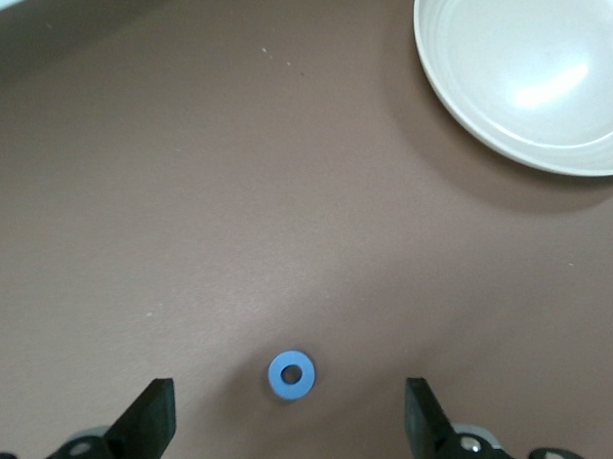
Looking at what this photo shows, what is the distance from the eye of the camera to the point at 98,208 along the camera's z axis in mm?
241

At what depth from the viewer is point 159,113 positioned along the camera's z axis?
0.845ft

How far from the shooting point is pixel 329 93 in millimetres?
265

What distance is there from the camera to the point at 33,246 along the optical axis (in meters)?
0.234

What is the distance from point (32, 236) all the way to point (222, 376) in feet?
0.459

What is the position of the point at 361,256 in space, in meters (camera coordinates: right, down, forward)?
(0.033, 0.016, 0.239)

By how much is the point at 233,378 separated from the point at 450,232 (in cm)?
15.6

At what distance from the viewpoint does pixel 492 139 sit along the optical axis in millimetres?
232

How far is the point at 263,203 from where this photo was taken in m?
0.245

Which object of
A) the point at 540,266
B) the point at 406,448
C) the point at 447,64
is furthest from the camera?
the point at 447,64

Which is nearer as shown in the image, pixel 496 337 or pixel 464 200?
pixel 496 337

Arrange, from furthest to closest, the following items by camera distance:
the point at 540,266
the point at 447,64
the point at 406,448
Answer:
the point at 447,64
the point at 540,266
the point at 406,448

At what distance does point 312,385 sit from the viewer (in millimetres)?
218

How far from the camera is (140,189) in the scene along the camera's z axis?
0.804 ft

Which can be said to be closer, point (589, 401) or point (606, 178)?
point (589, 401)

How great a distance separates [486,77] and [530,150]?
60mm

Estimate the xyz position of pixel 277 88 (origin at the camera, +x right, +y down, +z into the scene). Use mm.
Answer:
(-19, -93, 265)

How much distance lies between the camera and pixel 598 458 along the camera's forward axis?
0.706 ft

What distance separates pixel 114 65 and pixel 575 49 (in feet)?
1.042

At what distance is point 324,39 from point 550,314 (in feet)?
0.758

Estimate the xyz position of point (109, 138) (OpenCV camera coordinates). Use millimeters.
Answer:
(-124, -57, 252)

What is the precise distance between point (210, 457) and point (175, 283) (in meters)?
0.096
